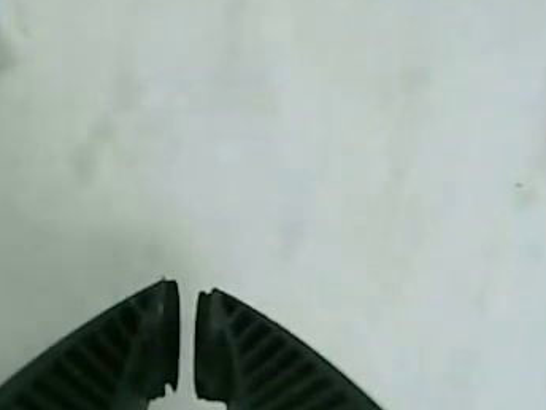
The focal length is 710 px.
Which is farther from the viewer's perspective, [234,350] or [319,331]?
[319,331]

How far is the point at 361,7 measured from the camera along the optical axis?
6.26 inches

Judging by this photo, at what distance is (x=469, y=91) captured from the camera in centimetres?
15.6

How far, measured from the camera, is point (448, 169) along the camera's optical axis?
0.15 m

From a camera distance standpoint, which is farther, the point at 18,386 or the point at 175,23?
the point at 175,23

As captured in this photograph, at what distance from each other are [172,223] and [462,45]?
0.241ft

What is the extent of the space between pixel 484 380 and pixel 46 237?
0.300 ft

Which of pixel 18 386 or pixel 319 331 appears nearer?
pixel 18 386

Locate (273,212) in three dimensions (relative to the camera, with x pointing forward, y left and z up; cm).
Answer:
(14.7, 0.0, -0.1)

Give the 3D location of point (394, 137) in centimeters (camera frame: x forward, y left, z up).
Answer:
(15.3, -2.5, 1.4)

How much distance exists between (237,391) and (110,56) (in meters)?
0.08

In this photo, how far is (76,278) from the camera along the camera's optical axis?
0.14m

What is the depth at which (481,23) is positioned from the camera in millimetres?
160

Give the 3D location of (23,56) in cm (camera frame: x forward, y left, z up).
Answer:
(15.1, 5.3, 3.2)

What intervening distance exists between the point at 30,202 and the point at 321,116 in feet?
0.21

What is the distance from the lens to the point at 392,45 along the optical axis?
0.516 feet

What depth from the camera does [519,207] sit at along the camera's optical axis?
5.94 inches

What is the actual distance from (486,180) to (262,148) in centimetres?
4.7

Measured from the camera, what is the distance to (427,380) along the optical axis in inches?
5.58

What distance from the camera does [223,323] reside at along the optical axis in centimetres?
11.9
